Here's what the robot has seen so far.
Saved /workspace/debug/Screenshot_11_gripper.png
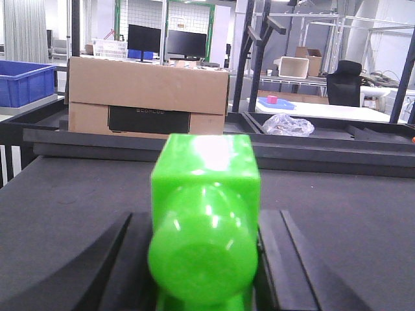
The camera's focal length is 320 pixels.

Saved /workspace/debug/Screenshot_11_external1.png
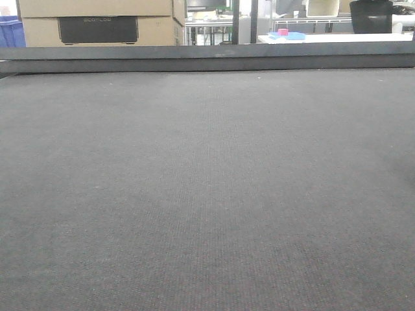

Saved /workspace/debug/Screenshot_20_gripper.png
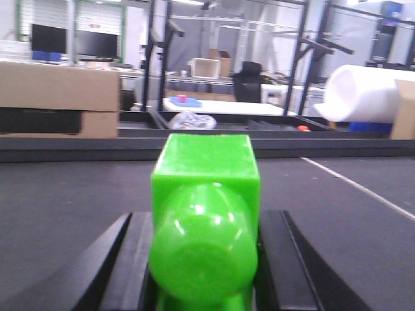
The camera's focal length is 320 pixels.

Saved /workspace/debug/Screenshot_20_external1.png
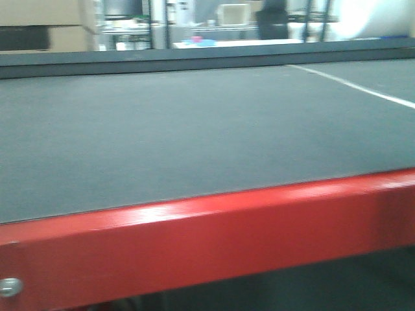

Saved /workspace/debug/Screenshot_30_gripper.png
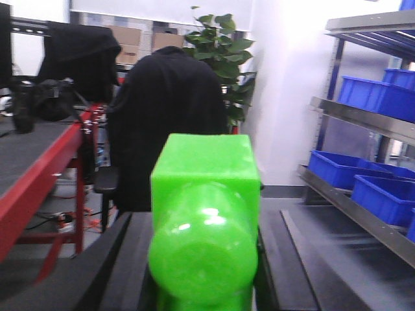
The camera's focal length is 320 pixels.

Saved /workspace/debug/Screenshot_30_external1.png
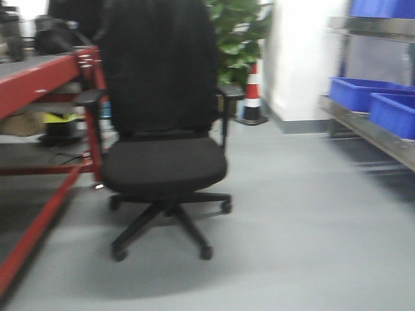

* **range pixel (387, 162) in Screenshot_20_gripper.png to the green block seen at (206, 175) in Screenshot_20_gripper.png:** 1452 millimetres
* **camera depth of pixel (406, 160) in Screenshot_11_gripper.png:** 1035 millimetres
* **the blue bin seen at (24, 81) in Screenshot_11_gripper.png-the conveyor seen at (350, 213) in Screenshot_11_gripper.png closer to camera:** The conveyor
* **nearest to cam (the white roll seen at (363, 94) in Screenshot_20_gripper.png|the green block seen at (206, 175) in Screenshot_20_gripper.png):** The green block
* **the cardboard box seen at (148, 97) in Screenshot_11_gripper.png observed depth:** 934 millimetres
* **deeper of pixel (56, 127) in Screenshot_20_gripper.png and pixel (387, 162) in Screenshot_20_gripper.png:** Pixel (387, 162) in Screenshot_20_gripper.png
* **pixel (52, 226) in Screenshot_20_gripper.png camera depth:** 656 millimetres
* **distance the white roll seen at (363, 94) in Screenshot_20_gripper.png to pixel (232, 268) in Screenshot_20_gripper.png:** 1846 millimetres
